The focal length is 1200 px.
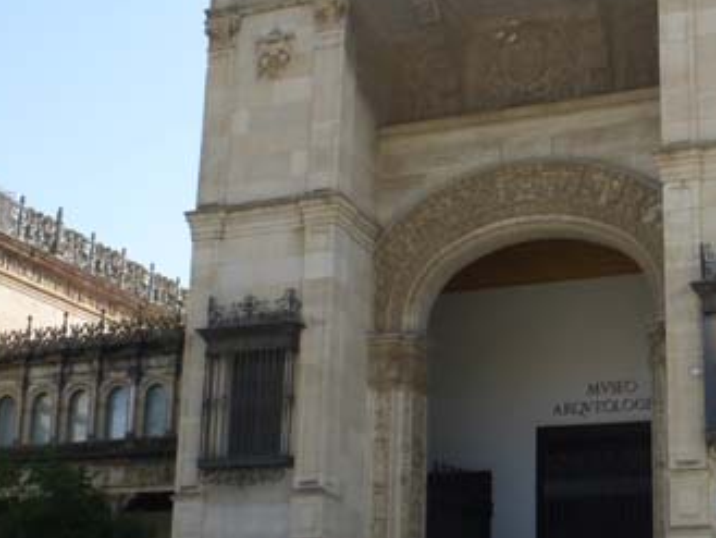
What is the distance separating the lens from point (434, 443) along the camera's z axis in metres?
26.0

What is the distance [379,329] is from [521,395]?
4.41m

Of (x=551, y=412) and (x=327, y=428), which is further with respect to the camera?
(x=551, y=412)

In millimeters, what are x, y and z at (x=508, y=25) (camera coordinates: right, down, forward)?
(2903, -4665, 23259)

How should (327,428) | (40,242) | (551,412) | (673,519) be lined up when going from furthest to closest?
(40,242), (551,412), (327,428), (673,519)

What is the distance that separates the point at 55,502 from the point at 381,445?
6087 mm

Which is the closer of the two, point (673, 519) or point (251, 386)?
point (673, 519)

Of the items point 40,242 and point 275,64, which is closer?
point 275,64

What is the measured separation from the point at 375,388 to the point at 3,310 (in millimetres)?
16292

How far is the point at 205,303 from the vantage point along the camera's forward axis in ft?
73.8

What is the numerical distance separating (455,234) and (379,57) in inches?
150

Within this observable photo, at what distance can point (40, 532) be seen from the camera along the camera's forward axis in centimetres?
2238

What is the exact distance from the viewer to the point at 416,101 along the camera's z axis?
2405 centimetres

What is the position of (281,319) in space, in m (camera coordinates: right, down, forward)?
(-1.31, 0.89, 21.36)

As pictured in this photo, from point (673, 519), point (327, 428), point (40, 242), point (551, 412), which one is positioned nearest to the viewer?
point (673, 519)

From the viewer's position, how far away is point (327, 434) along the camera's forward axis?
20781 millimetres

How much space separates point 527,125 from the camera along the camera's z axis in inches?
908

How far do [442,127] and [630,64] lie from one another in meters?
3.79

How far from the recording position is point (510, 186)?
2289 centimetres

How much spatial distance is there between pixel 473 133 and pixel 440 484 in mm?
7018

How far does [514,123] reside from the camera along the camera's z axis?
23174 mm

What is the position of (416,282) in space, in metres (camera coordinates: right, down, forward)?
(1.14, 0.25, 23.02)

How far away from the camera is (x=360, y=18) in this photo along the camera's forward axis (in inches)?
911
